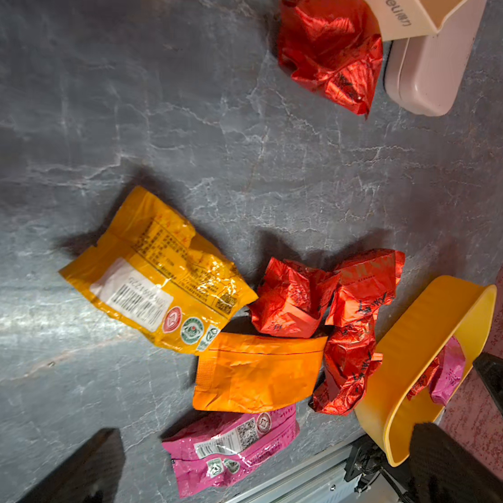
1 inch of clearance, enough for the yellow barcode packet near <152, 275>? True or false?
False.
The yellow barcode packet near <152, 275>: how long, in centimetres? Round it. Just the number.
9
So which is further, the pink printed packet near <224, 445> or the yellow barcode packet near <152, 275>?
pink printed packet
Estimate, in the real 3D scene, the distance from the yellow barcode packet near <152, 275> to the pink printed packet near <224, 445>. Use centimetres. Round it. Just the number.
15
